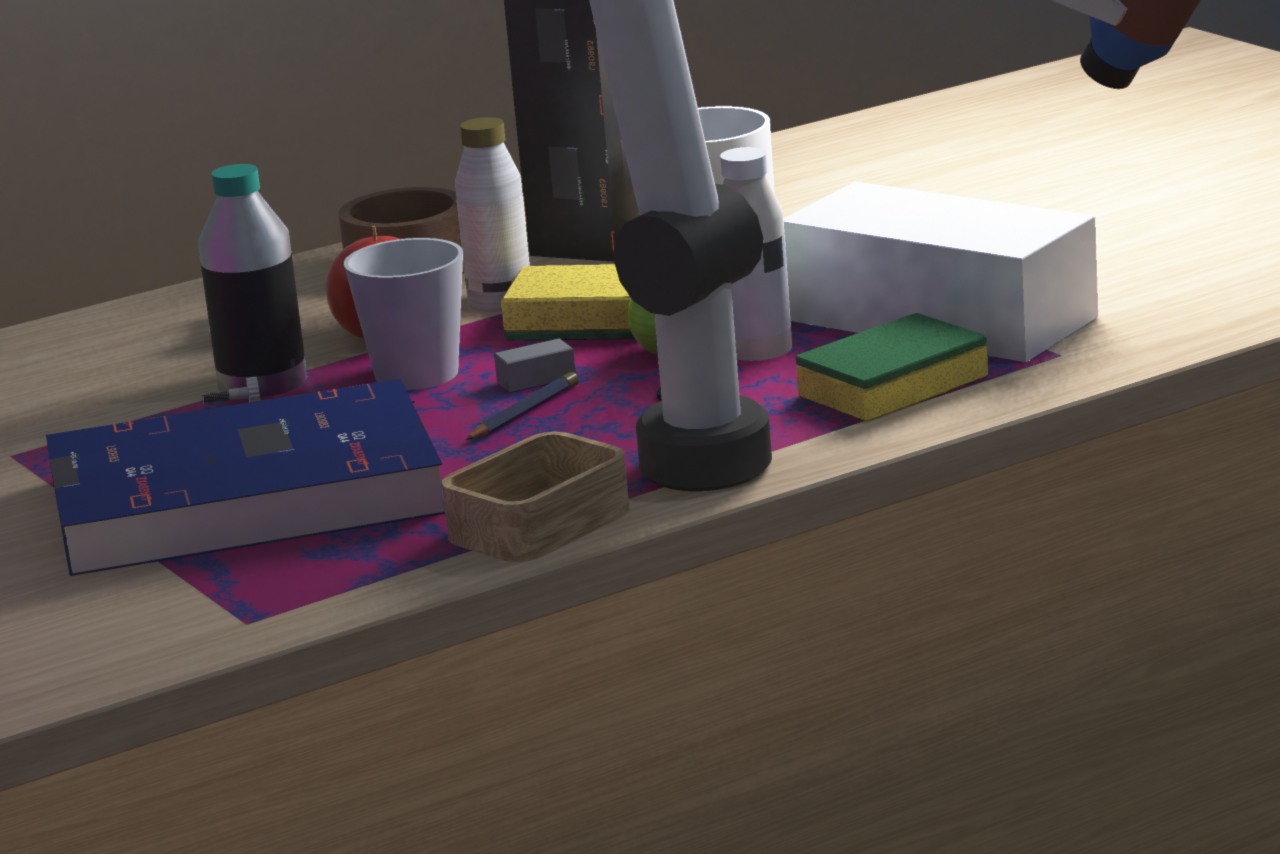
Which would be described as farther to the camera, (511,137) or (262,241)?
(511,137)

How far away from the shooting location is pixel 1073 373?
2.045m

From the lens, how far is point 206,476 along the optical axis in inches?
75.37

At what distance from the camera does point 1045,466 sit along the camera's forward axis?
13.451ft

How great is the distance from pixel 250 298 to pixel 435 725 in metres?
1.519

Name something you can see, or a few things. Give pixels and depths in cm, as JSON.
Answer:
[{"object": "bolt", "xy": [236, 393], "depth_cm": 210.2}, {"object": "cup", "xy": [409, 308], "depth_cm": 208.4}]

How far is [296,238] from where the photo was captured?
4847mm

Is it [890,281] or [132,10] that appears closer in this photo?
[890,281]

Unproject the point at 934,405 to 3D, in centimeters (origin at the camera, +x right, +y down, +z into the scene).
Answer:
(18.5, -1.4, 201.3)

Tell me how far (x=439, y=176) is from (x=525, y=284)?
2.719m

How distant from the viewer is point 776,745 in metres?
3.448

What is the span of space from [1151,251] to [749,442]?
0.469m

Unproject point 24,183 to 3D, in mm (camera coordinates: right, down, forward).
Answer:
(-898, -355, 4675)

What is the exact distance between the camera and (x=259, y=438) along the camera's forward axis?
6.448 ft

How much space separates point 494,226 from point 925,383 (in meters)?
0.363

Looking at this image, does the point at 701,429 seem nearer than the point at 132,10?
Yes

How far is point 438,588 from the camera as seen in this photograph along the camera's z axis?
181.5cm

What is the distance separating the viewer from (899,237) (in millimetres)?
2099
